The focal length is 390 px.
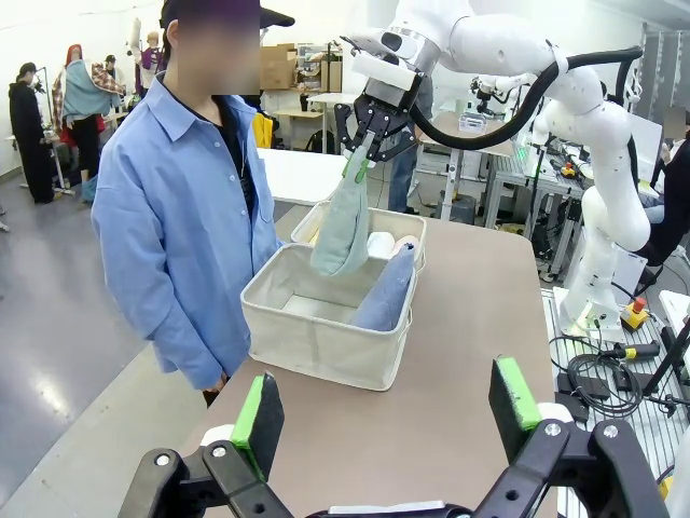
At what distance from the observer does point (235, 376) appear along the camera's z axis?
0.68 m

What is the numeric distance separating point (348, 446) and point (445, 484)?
164mm

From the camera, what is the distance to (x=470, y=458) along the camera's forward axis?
1.809 ft

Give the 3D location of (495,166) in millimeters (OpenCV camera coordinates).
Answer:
(1096, -701, 2624)

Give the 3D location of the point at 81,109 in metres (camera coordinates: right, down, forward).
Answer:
(-2.325, -1.366, 2.720)

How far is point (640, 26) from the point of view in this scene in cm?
296.3

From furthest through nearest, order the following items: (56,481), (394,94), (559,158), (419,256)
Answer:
(559,158)
(56,481)
(419,256)
(394,94)

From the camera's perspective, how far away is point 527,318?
0.84 meters

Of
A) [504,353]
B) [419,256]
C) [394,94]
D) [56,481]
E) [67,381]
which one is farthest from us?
[67,381]

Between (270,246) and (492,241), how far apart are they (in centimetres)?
67.8

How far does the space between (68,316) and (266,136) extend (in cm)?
200.5

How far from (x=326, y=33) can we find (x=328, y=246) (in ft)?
13.54

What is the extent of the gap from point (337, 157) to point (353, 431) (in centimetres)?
149.6

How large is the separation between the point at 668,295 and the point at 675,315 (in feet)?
0.38

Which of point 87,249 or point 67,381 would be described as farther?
point 87,249

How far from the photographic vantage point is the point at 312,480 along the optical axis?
519 mm

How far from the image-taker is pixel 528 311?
2.835 ft

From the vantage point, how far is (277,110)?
12.302 feet

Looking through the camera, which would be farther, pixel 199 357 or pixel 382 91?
pixel 199 357

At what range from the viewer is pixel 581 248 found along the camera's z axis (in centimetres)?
226.8

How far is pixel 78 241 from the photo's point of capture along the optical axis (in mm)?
2870

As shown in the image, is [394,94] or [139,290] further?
[139,290]

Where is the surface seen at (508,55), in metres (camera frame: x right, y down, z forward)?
(0.228, -0.288, 0.454)
